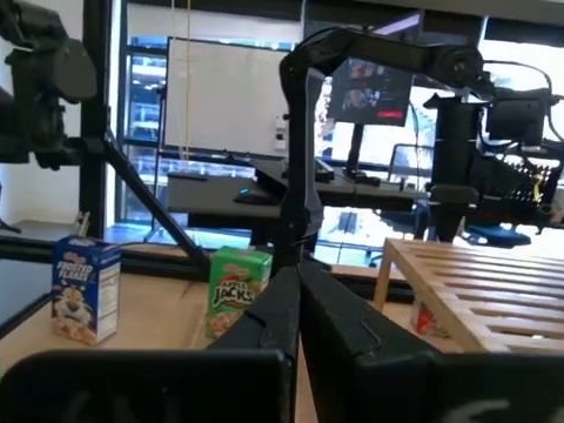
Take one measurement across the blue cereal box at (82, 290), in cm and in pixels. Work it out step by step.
Physical size ≈ 8.2 cm
Edge pixels: (52, 289), (118, 292)
Apparent size = √((118 − 52)² + (292 − 289)²) = 66 px
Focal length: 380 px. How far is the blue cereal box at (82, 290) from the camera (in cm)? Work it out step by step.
Distance from the camera = focal length × physical size ÷ apparent size = 380 × 8.2 ÷ 66 = 47.2 cm
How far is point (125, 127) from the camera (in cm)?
354.7
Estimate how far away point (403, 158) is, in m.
3.44
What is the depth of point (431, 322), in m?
0.60
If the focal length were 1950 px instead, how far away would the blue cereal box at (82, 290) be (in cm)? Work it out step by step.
Distance from the camera = focal length × physical size ÷ apparent size = 1950 × 8.2 ÷ 66 = 242.3 cm
